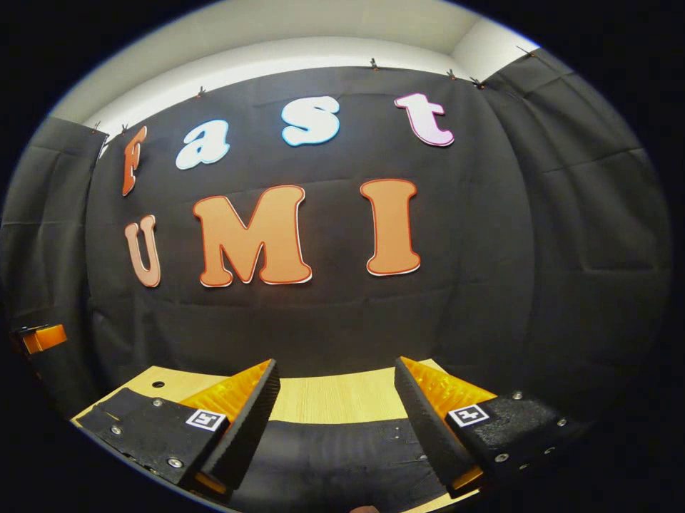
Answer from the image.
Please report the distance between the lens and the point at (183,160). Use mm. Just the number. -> 639
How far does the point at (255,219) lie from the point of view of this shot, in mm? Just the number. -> 641
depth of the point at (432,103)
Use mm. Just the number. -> 670
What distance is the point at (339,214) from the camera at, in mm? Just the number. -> 662
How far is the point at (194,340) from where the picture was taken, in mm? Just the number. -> 686
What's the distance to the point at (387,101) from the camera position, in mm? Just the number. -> 658
